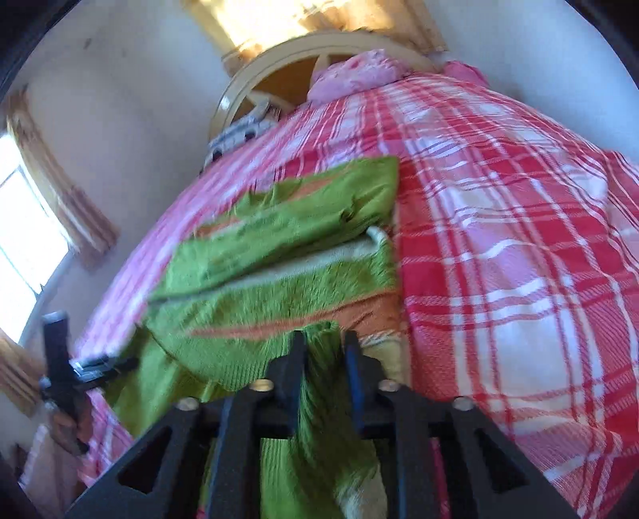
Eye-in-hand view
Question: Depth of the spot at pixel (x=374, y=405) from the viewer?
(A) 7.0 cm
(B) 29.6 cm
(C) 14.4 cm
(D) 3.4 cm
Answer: (A) 7.0 cm

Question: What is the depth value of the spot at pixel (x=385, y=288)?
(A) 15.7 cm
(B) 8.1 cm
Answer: (A) 15.7 cm

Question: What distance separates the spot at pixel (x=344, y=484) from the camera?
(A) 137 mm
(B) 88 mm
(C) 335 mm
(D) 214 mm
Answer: (B) 88 mm

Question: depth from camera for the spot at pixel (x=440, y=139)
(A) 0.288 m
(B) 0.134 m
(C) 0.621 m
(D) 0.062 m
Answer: (A) 0.288 m

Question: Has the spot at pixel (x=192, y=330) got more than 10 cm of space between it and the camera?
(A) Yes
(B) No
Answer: (A) Yes

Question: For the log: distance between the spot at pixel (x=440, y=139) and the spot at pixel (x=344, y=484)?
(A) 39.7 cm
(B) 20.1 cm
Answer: (A) 39.7 cm

